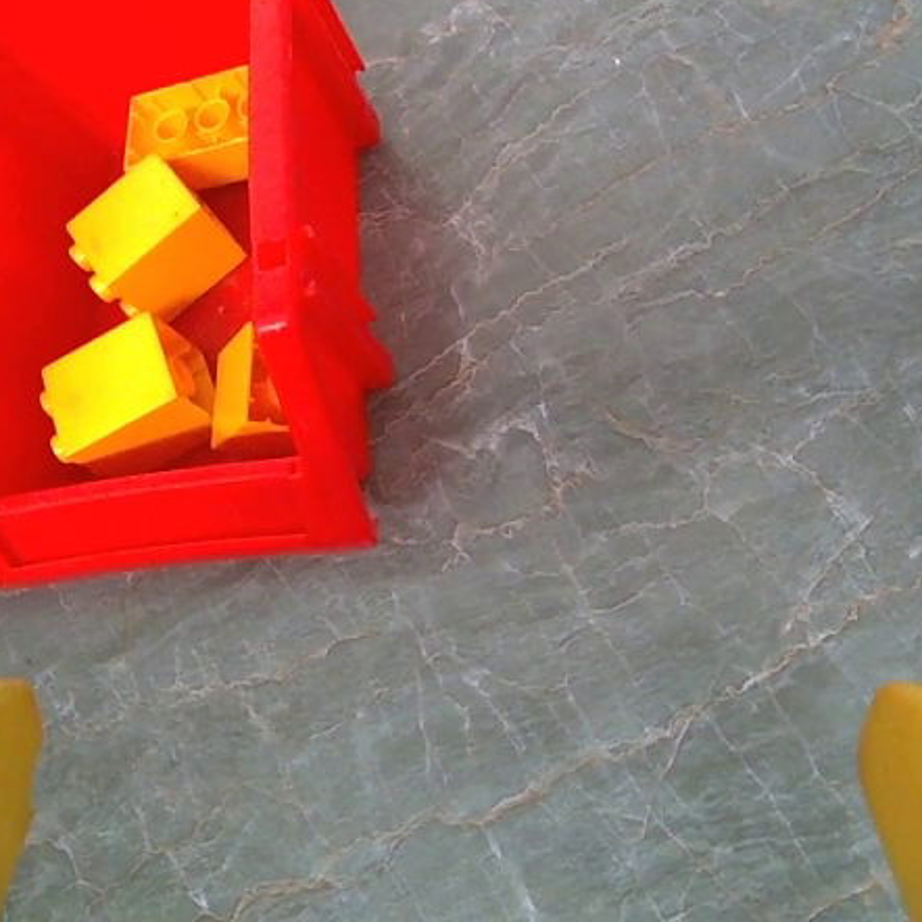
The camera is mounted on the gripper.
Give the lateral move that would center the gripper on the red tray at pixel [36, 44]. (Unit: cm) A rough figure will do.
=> 13 cm left.
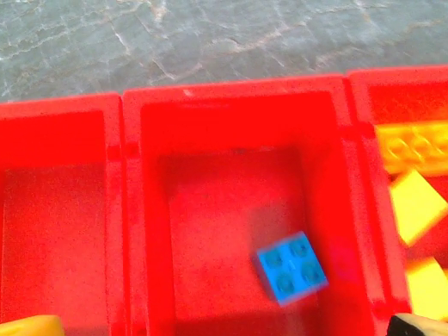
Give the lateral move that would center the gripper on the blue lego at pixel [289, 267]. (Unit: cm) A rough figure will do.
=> 4 cm right.
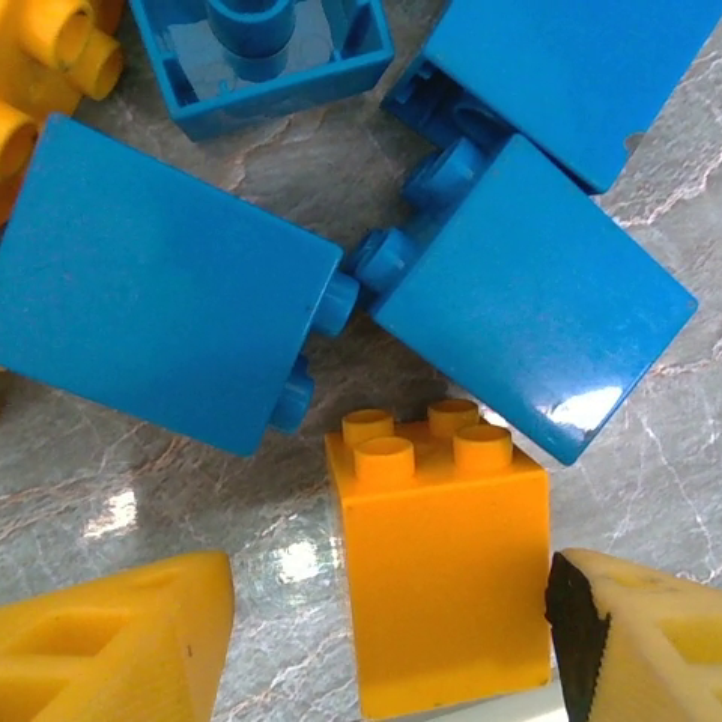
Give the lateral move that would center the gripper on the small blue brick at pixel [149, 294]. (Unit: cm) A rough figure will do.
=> 3 cm left.
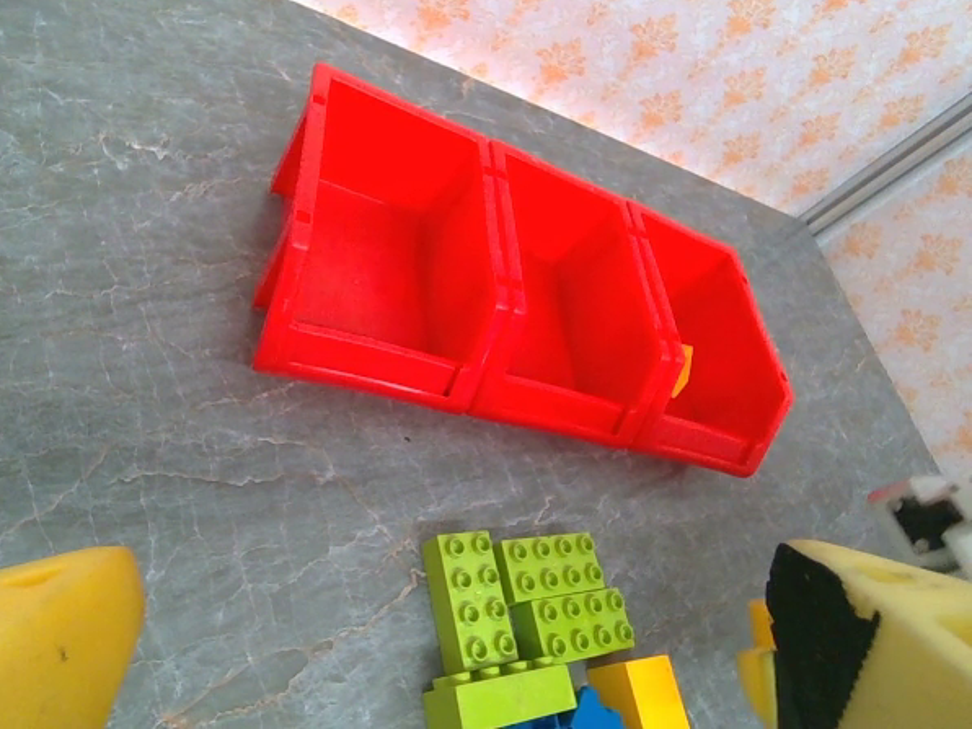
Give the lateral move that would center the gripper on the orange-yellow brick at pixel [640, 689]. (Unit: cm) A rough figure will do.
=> 10 cm right.
